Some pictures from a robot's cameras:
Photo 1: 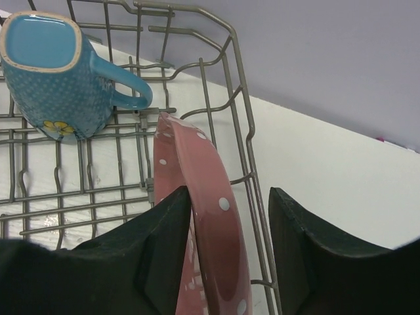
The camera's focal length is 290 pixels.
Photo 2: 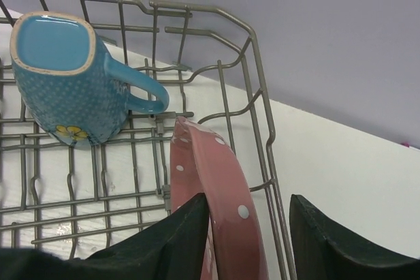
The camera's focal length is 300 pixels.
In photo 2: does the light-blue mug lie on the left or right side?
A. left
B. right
A. left

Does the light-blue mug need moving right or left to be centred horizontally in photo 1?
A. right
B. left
A. right

